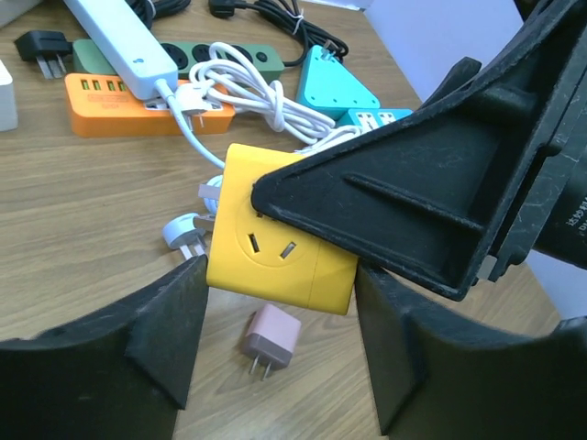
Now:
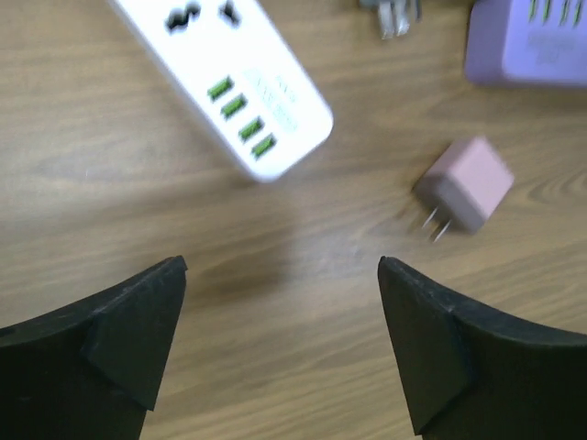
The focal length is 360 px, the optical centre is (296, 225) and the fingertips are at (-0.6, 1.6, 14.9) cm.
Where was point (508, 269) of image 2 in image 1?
[331, 382]
